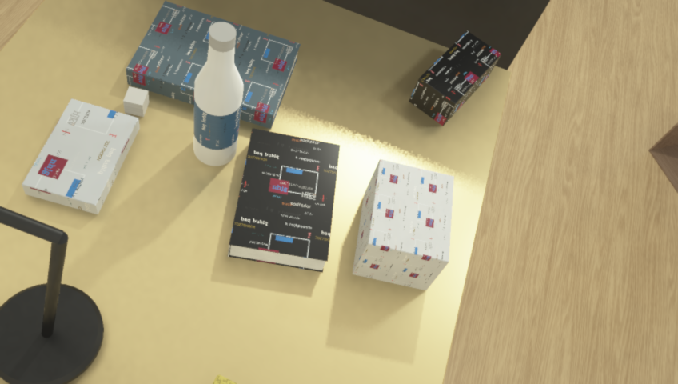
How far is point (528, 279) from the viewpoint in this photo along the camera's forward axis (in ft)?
5.662

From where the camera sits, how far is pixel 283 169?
2.922 ft

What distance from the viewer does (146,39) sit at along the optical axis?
3.159 ft

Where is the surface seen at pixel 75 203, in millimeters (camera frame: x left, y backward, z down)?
(333, -828, 15)

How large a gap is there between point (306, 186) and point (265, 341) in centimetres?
21.2

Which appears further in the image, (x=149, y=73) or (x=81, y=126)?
(x=149, y=73)

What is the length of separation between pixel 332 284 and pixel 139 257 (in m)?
0.247

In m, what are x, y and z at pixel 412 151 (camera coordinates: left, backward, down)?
(-0.112, -0.995, -0.061)

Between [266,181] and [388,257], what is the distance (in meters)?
0.195

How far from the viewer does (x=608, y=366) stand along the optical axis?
1.642m

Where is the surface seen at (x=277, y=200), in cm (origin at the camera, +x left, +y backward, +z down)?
(8.2, -86.4, 1.1)

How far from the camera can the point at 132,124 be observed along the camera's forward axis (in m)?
0.892

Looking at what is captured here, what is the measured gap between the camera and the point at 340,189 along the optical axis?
36.79 inches

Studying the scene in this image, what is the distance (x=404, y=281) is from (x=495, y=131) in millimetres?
327

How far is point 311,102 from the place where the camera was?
39.59 inches

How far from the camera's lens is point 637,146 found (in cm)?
205.5

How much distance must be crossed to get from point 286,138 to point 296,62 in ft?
0.586

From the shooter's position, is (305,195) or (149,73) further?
(149,73)

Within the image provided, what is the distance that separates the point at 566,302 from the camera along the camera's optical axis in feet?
5.618

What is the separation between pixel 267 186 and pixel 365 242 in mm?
157
